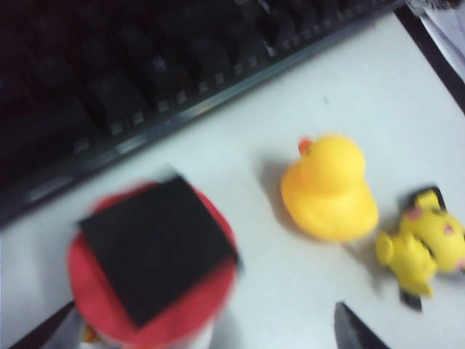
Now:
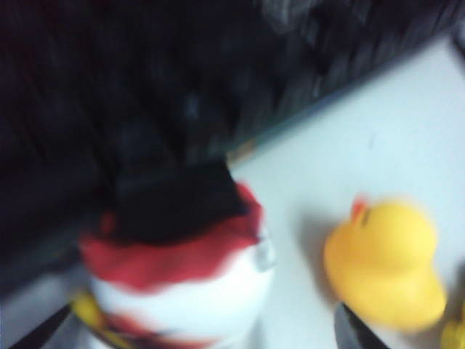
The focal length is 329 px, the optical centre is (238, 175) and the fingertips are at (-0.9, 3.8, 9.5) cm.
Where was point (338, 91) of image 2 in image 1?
[291, 51]
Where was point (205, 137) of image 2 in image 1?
[172, 86]
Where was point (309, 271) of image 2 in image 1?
[268, 203]
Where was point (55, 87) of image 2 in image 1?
[45, 47]
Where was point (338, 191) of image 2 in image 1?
[295, 137]
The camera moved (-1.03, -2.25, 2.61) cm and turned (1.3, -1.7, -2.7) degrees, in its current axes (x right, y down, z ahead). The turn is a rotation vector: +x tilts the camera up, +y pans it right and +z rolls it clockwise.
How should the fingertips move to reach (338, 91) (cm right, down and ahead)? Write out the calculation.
In image 1: (291, 51)
Lens distortion: small
Corrected for the turn = (291, 51) rotated by (-1.3, 1.7, 2.7) degrees = (306, 62)
Disparity in x = 306 - 338 = -32 px
Pixels from centre = 306 - 238 = 68 px
Depth = (focal length * move right - pixels from centre * move ahead) / disparity = (329 * (-1.03) - 68 * 2.61) / (-32) = (-338.87 - 177.48) / (-32) = -516.35 / (-32) = 16.1 cm
Right of the camera = (x - centre x) * depth / focal length = (338 - 238) * 16.1 / 329 = 4.9 cm
Down from the camera = (y - centre y) * depth / focal length = (91 - 175) * 16.1 / 329 = -4.1 cm
Offset = (right, down, depth) - fingertips = (4.9, -4.1, 16.1) - (-0.9, 3.8, 9.5) = (5.8, -7.9, 6.6) cm
Is that point where the fingertips would close? no
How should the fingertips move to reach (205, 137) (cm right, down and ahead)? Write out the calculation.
In image 1: (172, 86)
Lens distortion: small
Corrected for the turn = (172, 86) rotated by (-1.3, 1.7, 2.7) degrees = (186, 92)
Disparity in y = 92 - 137 = -45 px
Pixels from centre = 92 - 175 = -83 px
Depth = (focal length * move down - pixels from centre * move ahead) / disparity = (329 * (-2.25) - (-83) * 2.61) / (-45) = (-740.25 - (-216.63)) / (-45) = -523.62 / (-45) = 11.6 cm
Right of the camera = (x - centre x) * depth / focal length = (205 - 238) * 11.6 / 329 = -1.2 cm
Down from the camera = (y - centre y) * depth / focal length = (137 - 175) * 11.6 / 329 = -1.3 cm
Offset = (right, down, depth) - fingertips = (-1.2, -1.3, 11.6) - (-0.9, 3.8, 9.5) = (-0.3, -5.1, 2.1) cm
Is that point where the fingertips would close? no
